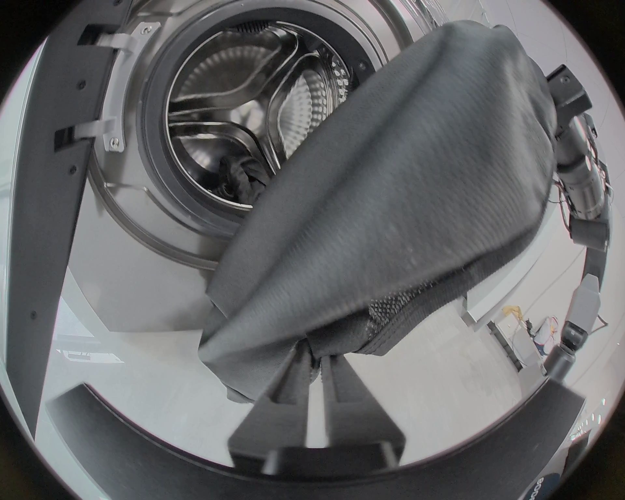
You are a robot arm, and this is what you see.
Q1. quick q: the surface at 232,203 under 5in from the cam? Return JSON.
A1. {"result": false}

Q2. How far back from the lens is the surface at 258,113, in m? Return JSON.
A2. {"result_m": 0.338}

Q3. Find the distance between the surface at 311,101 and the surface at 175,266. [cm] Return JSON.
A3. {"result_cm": 52.5}

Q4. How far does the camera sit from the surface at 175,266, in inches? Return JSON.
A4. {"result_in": 8.2}

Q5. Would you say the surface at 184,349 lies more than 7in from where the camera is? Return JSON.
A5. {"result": true}

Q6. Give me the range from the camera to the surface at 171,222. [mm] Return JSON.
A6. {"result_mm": 174}

